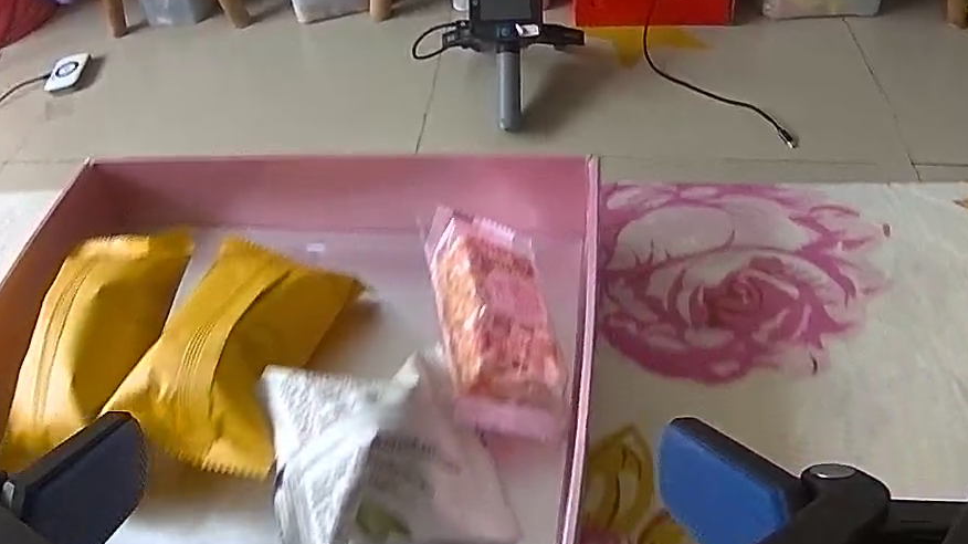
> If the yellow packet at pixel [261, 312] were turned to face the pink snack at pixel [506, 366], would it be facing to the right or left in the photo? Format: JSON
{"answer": "right"}
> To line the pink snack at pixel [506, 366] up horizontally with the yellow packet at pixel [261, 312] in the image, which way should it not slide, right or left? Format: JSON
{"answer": "right"}
